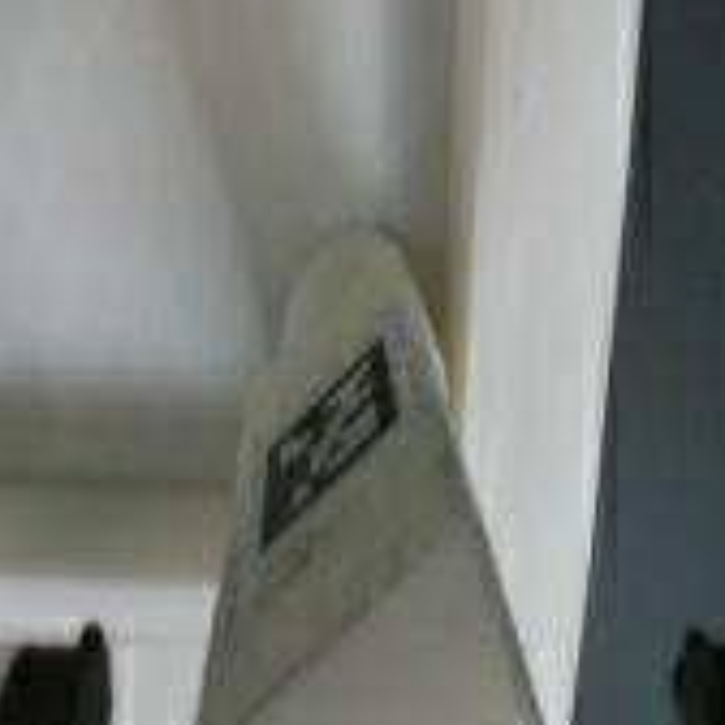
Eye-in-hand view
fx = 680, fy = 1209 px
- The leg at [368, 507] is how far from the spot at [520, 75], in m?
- Approx. 0.062m.
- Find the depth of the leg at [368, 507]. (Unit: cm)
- Approx. 7.5cm.
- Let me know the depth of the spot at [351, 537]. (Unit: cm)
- Approx. 7.3cm.
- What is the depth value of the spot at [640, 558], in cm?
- Approx. 16.9cm.
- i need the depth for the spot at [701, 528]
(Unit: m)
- Approx. 0.169m.
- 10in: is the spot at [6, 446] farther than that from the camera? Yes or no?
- No.
